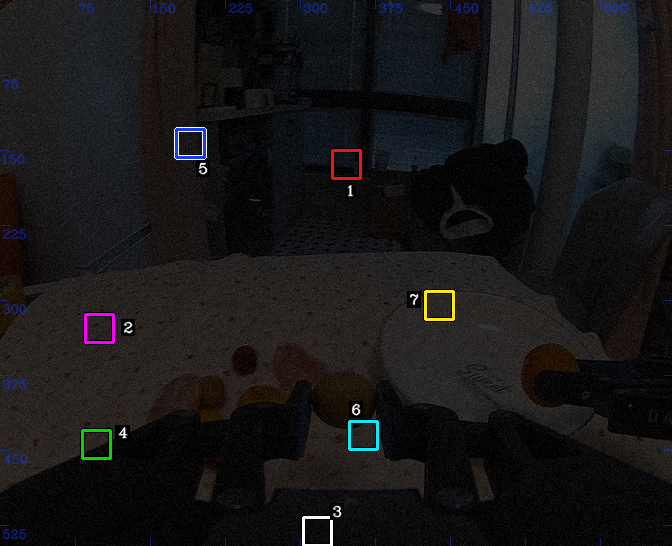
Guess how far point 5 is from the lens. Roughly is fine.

1148 mm

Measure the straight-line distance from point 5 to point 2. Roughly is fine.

963 mm

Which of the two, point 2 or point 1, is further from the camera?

point 1

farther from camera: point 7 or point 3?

point 7

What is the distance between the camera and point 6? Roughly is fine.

257 mm

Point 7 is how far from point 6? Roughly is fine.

165 mm

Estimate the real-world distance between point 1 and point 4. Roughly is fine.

2759 mm

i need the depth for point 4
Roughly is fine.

223 mm

